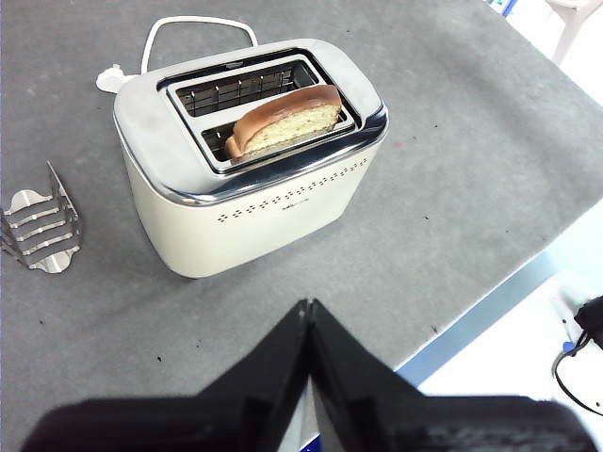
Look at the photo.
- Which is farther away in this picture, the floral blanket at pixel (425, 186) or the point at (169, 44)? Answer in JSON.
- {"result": null}
- Does the photo show a toaster? Answer in JSON.
- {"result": true}
